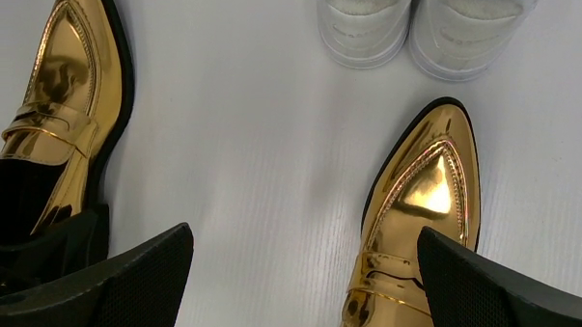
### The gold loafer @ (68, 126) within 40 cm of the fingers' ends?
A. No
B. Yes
B

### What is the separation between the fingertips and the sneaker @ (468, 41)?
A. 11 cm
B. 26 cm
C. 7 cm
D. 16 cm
D

